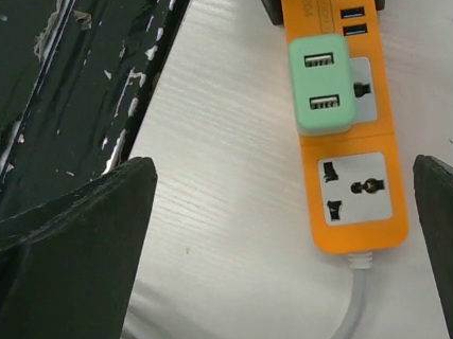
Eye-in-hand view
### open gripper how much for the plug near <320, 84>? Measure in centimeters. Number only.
2.5

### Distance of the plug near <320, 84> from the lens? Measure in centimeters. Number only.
19.0

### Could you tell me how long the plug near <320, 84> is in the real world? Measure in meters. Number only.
0.041

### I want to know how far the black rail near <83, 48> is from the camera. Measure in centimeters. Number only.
27.5

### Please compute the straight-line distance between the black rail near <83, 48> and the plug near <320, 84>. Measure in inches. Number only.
6.4

